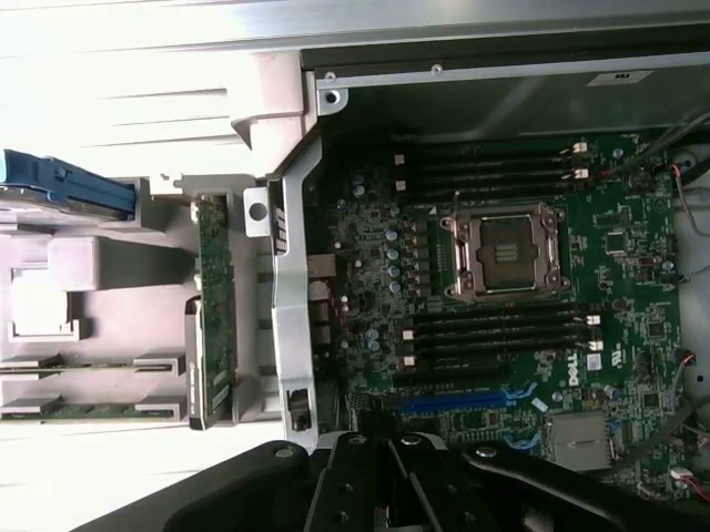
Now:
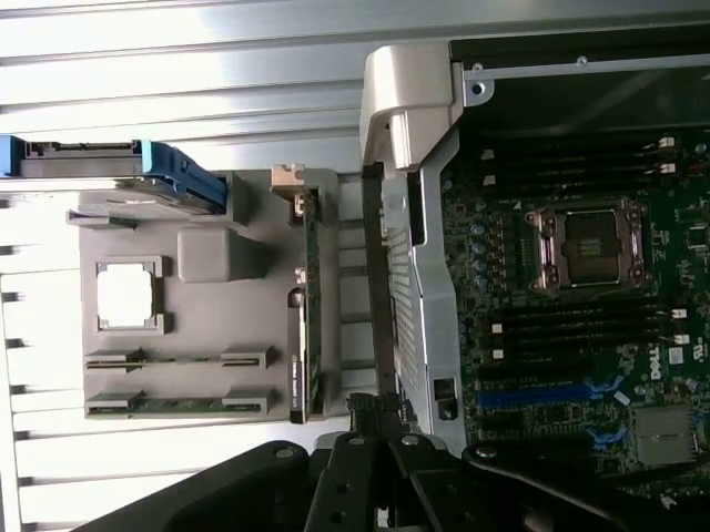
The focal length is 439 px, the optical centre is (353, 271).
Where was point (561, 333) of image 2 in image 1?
[478, 339]
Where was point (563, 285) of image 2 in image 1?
[478, 291]
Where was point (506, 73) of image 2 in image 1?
[361, 82]
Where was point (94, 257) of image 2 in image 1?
[10, 263]
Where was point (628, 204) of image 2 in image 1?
[544, 209]
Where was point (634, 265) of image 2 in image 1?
[550, 271]
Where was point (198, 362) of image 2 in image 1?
[112, 368]
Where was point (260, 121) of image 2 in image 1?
[179, 127]
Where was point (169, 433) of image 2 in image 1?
[89, 439]
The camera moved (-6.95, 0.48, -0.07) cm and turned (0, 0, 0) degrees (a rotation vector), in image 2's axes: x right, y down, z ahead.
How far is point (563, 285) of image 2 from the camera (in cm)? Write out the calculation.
Same point in image 1: (478, 291)
Lens distortion: small
With the camera's turn undone = (478, 291) rotated by (0, 0, 0) degrees = (478, 291)
Parallax in x = 478 - 563 = -85 px
Pixels from centre = 478 - 353 = 125 px
Depth = (focal length * move right - pixels from centre * move ahead) / parallax = (439 * (-6.95) - 125 * (-0.07)) / (-85) = (-3051.05 - (-8.75)) / (-85) = -3042.3 / (-85) = 35.8 cm
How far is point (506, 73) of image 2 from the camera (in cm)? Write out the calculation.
Same point in image 1: (361, 82)
Lens distortion: small
With the camera's turn undone = (361, 82) rotated by (0, 0, 0) degrees = (361, 82)
Parallax in x = 361 - 506 = -145 px
Pixels from centre = 361 - 353 = 8 px
Depth = (focal length * move right - pixels from centre * move ahead) / parallax = (439 * (-6.95) - 8 * (-0.07)) / (-145) = (-3051.05 - (-0.56)) / (-145) = -3050.49 / (-145) = 21.0 cm
